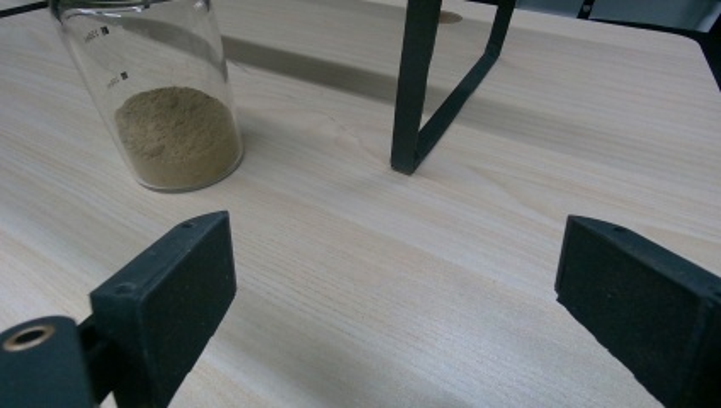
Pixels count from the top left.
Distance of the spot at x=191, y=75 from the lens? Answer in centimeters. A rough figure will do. roughly 9 cm
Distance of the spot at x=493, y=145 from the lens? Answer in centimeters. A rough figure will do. roughly 13 cm
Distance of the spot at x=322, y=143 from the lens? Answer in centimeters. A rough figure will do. roughly 13 cm
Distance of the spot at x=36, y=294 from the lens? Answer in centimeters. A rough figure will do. roughly 8 cm
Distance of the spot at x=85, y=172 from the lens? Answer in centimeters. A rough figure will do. roughly 11 cm
